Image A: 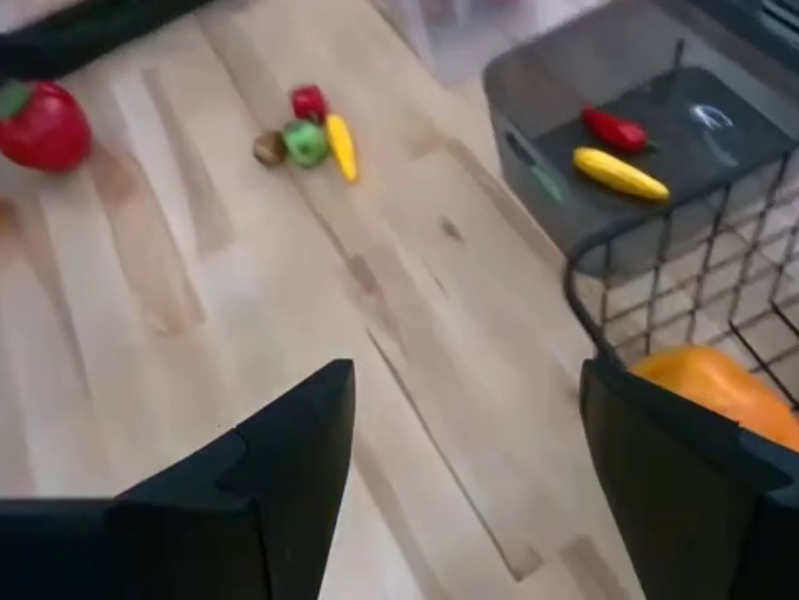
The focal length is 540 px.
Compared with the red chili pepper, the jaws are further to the left in the image.
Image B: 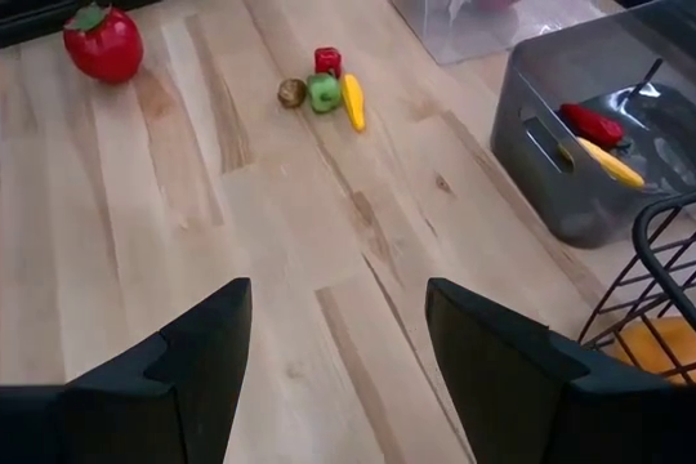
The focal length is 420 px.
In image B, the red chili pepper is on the right.
